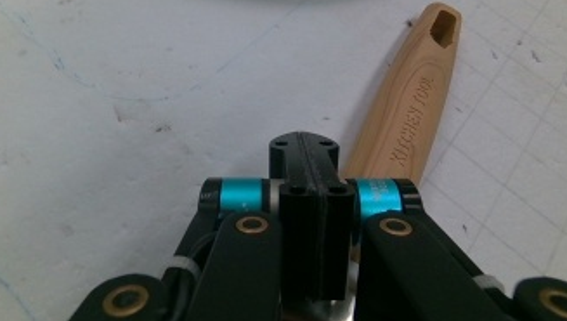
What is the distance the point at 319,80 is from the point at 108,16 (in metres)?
0.084

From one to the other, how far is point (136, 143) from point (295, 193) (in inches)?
2.62

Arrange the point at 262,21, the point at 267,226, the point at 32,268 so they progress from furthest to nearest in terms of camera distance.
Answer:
the point at 262,21, the point at 32,268, the point at 267,226

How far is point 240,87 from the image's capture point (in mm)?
135

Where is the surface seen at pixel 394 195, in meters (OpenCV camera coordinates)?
(0.023, 0.007, 0.082)

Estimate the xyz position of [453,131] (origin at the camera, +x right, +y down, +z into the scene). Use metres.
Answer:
(0.064, -0.011, 0.146)

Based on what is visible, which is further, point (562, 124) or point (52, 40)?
point (562, 124)

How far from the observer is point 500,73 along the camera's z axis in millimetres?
162

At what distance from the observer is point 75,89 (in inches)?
4.86

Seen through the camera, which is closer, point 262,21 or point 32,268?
point 32,268

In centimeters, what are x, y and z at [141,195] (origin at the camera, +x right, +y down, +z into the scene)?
(-4.4, 1.1, 11.4)

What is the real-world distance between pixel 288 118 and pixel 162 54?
0.172 ft

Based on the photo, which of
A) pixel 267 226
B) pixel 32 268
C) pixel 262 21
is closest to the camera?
pixel 267 226

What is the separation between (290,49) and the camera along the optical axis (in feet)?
0.480

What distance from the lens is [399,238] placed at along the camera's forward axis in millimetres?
68

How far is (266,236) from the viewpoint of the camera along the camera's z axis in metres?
0.068

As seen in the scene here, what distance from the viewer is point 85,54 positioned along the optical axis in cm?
12.9

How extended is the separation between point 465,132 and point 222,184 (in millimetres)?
105

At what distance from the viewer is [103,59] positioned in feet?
0.426

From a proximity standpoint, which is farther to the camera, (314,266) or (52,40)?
(52,40)

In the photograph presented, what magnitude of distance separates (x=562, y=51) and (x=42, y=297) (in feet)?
0.736

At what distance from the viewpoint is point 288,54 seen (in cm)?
14.5
